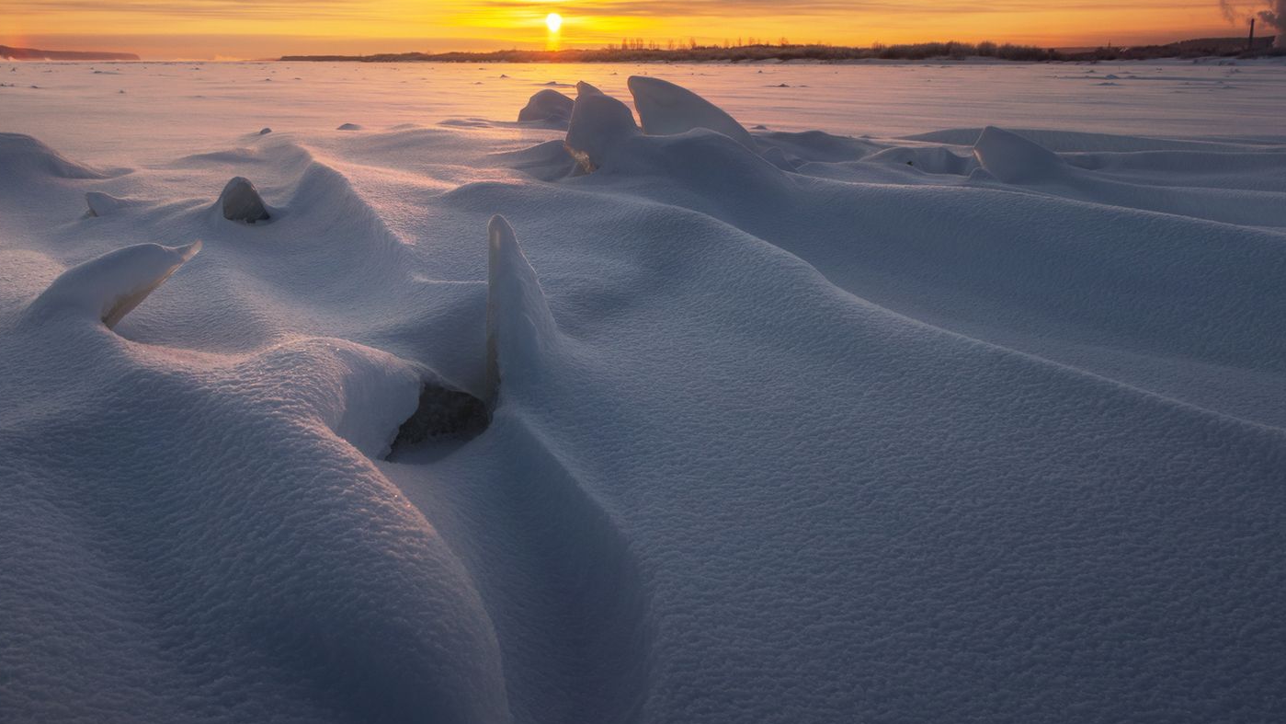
How much farther into the scene does the protruding ice shard at pixel [514, 311] lie than pixel [1165, 640]?
Answer:
0.88 metres
For this image, determine the depth of pixel [1159, 675].
Answer:
1.59 metres
How far does the camera sit from pixel [377, 703]?
Answer:
1.45 metres
If I'm looking through this camera, how far away is pixel [1170, 678]?
Answer:
1.59 metres
